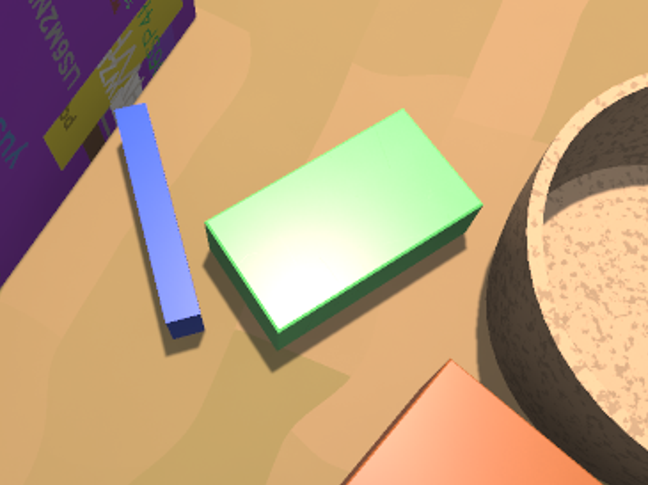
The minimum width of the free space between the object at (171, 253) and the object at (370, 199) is 0.3 in.
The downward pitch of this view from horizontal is 67 degrees.
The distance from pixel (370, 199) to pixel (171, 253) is 2.7 in.
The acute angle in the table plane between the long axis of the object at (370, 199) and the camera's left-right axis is 34 degrees.
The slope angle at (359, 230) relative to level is 0 degrees.
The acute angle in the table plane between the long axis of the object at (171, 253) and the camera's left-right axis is 72 degrees.
